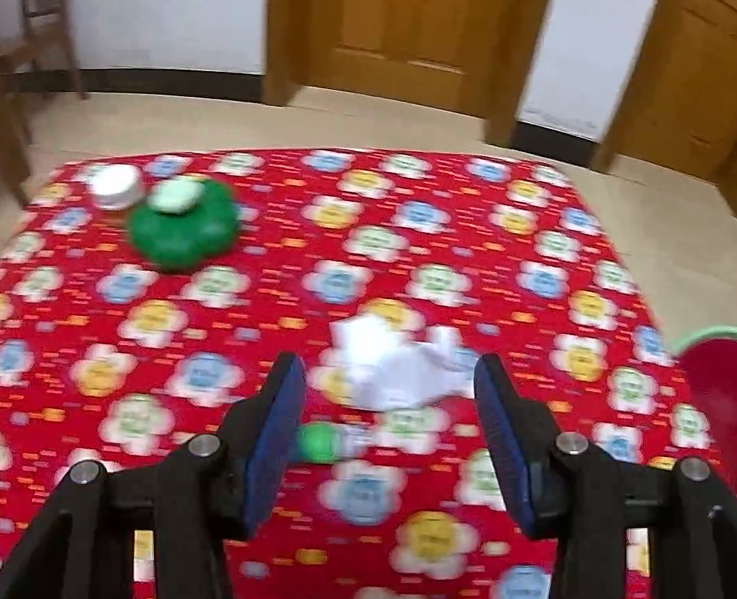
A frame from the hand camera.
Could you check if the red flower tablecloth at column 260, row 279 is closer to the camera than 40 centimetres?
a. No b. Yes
b
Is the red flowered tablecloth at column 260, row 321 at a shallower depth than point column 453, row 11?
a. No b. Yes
b
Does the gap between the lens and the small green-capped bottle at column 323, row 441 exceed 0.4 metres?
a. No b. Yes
a
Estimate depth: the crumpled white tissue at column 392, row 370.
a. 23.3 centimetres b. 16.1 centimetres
a
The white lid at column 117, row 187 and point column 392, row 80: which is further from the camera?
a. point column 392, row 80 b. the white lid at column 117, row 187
a
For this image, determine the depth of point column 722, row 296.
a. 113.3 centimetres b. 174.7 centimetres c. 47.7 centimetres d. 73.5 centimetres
a
